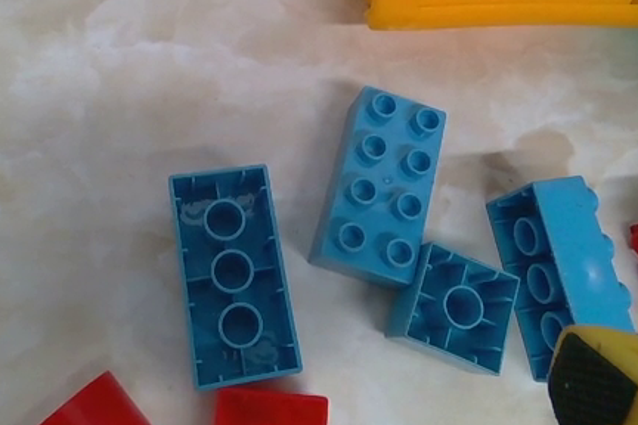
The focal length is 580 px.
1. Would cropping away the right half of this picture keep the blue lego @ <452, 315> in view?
no
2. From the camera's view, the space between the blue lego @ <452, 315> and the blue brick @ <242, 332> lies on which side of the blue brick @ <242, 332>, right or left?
right
